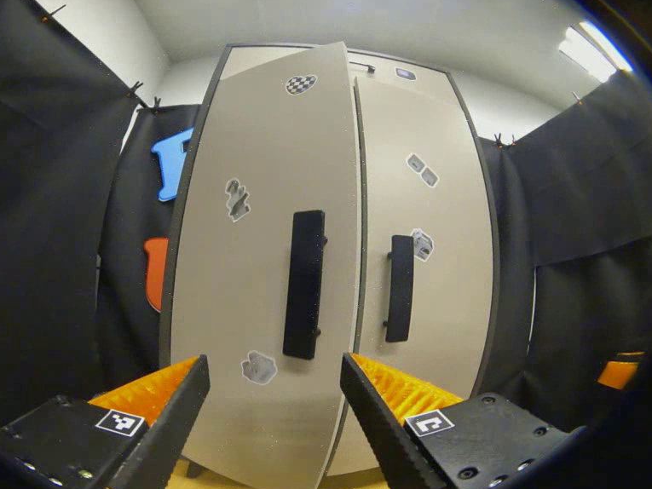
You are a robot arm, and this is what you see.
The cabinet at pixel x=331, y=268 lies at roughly thirty-one centimetres from the camera.
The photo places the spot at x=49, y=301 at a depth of forty-five centimetres.
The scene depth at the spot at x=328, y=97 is thirty-five centimetres.
